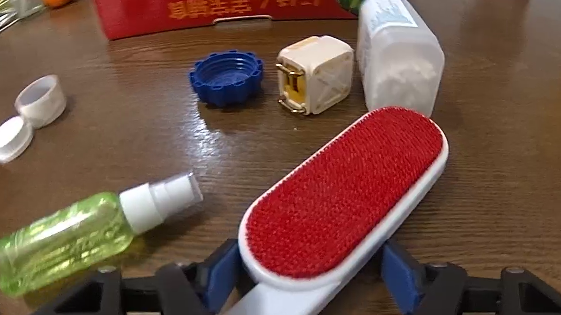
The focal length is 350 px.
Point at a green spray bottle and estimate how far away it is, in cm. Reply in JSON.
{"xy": [69, 239], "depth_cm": 14.5}
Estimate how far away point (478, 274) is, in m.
0.16
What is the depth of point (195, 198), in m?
0.17
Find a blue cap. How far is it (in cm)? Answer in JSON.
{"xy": [225, 78], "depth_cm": 25.4}
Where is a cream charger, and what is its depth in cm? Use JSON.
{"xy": [315, 78], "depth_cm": 21.8}
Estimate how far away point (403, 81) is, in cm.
20.7
